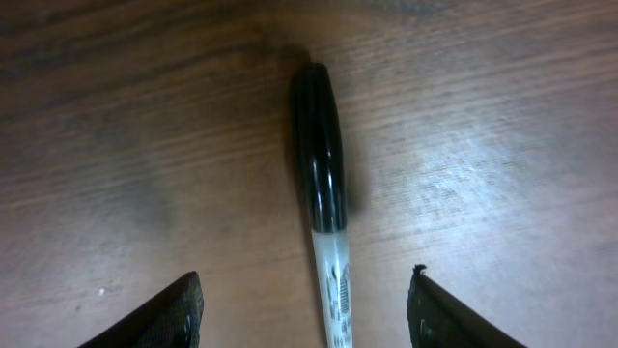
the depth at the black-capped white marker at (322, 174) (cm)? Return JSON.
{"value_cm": 9.0}

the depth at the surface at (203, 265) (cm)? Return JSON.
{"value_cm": 12.0}

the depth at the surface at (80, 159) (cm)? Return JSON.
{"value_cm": 9.8}

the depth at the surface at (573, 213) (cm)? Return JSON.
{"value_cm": 11.6}

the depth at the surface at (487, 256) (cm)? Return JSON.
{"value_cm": 12.4}

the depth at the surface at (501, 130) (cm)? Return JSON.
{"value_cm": 10.0}

